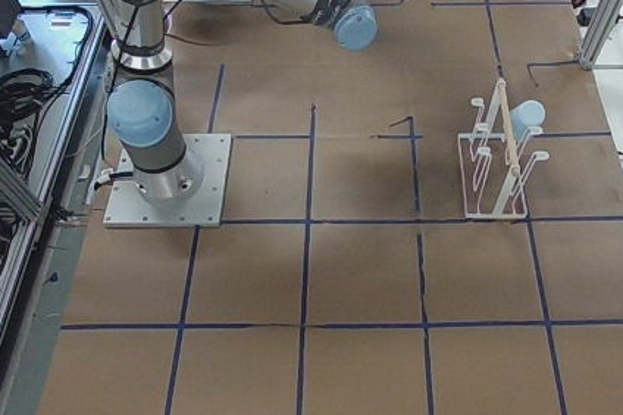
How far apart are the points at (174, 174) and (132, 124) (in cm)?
15.5
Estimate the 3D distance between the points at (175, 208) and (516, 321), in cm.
75.5
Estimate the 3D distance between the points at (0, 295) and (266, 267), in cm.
122.3
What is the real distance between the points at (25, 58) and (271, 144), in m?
1.78
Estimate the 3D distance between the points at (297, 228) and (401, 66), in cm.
54.9
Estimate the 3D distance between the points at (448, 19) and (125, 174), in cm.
94.7
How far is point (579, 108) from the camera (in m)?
1.34
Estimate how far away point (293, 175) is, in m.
1.24
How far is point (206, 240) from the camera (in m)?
1.16
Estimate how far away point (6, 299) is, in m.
1.81
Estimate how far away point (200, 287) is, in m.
1.11
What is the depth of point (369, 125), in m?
1.31
